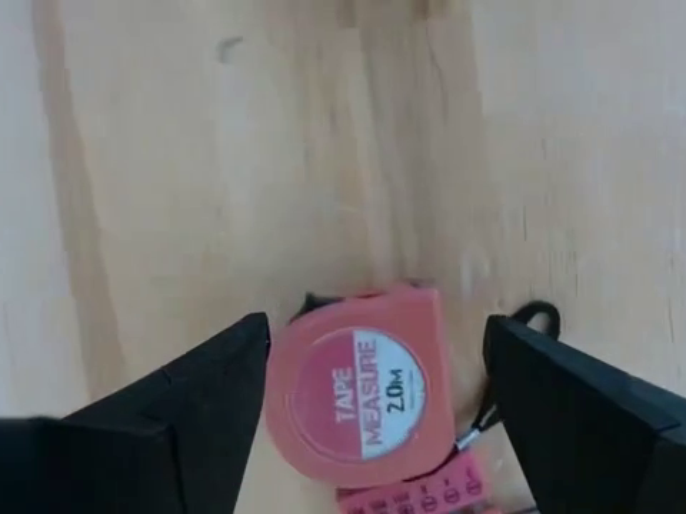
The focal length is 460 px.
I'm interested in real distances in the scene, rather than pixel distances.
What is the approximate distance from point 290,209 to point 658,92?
132 mm

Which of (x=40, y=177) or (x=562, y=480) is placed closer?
(x=562, y=480)

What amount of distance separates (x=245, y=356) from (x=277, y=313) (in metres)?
0.072

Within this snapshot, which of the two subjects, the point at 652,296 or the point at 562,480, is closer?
the point at 562,480

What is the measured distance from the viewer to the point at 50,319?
149 mm

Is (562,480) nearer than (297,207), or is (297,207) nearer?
(562,480)

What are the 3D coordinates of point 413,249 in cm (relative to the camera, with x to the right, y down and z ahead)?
(2.4, -0.3, 15.8)

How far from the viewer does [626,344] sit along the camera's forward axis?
0.550 feet

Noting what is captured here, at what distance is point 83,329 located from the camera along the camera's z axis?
0.493 ft

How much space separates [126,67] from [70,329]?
8.7cm

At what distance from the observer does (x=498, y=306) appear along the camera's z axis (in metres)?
0.162

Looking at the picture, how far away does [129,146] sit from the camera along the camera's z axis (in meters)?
0.147

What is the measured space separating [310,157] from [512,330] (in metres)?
0.087

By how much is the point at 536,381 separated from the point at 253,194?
0.103 m

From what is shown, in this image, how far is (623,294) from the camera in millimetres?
166

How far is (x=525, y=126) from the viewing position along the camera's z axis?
6.24 inches

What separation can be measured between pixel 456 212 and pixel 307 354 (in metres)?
0.070

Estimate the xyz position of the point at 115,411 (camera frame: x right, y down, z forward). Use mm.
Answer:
(-30, 21, 60)

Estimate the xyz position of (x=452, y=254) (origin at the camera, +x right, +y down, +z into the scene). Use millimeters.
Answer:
(37, -1, 160)

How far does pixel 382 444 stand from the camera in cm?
13.8

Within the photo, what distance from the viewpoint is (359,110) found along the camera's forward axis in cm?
15.3
